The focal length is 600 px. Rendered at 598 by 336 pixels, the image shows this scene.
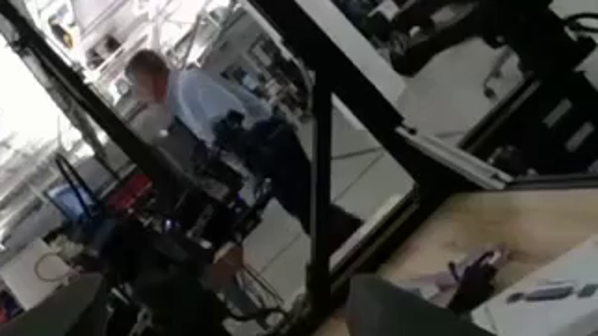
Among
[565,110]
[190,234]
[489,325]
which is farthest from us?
[565,110]

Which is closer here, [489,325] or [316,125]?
[489,325]

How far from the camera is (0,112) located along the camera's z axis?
4146 millimetres

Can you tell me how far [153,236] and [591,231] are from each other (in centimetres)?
39.0

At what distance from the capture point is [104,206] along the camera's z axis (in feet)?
2.06

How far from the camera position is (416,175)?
2.711 ft

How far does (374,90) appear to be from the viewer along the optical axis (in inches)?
31.22

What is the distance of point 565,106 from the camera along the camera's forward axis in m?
0.88

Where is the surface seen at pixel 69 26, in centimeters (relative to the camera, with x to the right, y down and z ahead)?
(-168.0, -104.1, 424.0)

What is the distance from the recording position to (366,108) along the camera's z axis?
79.6 centimetres

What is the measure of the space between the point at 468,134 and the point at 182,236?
17.52 inches

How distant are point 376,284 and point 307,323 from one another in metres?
0.69

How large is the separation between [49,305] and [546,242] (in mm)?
532

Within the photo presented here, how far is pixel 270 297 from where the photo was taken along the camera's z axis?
76.9cm

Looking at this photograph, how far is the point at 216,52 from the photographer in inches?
176.31

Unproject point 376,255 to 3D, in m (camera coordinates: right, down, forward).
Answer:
(0.096, 0.115, 0.813)

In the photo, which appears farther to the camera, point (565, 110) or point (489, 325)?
point (565, 110)

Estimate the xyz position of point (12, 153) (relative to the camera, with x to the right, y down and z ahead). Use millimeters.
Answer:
(-2130, -118, 4188)

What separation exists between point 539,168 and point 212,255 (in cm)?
49.5

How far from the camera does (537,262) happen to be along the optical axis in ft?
1.76

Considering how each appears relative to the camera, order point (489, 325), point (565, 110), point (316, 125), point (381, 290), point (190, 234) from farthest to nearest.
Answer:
point (565, 110)
point (316, 125)
point (190, 234)
point (489, 325)
point (381, 290)

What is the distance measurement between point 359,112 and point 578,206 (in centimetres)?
30.2

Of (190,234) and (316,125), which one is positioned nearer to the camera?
(190,234)
